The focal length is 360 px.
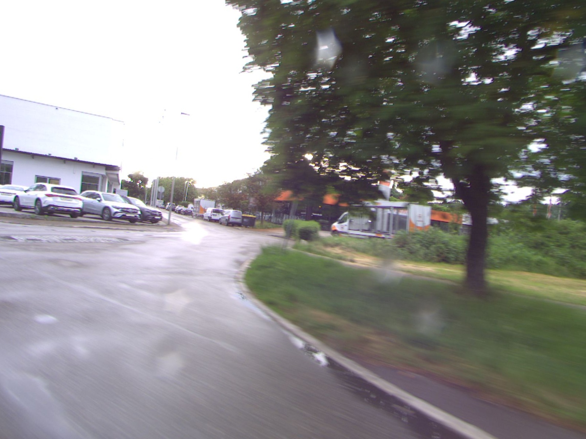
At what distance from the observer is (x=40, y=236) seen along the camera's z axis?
42.3ft

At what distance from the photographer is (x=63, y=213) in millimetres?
19108

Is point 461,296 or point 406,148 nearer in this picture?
point 406,148

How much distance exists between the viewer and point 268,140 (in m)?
8.84

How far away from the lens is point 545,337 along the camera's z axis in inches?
199

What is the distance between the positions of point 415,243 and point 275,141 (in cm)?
1450

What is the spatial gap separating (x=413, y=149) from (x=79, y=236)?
13707mm

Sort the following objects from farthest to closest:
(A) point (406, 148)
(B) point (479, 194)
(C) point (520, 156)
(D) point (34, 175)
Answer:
(D) point (34, 175)
(B) point (479, 194)
(A) point (406, 148)
(C) point (520, 156)

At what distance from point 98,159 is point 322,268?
44606 mm

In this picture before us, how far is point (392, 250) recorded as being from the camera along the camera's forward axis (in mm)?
19201

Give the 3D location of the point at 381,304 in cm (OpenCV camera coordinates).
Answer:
(163, 152, 659)

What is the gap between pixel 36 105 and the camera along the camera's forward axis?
43.3 meters

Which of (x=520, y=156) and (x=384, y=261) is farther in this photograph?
(x=384, y=261)

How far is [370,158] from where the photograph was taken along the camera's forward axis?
510 cm

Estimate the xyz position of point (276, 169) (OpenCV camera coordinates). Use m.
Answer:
(-0.35, -1.05, 7.94)

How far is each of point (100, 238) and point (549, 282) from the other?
2073cm

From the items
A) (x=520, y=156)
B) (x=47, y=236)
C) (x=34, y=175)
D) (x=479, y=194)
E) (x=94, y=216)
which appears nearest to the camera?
(x=520, y=156)

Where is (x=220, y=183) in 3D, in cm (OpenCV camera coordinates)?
(-1016, -490, 5123)

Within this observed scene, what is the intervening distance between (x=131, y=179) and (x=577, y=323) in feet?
161

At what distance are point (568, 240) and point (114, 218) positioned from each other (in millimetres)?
29989

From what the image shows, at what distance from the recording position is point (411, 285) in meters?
8.97

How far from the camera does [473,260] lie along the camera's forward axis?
811cm

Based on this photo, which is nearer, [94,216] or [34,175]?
[94,216]
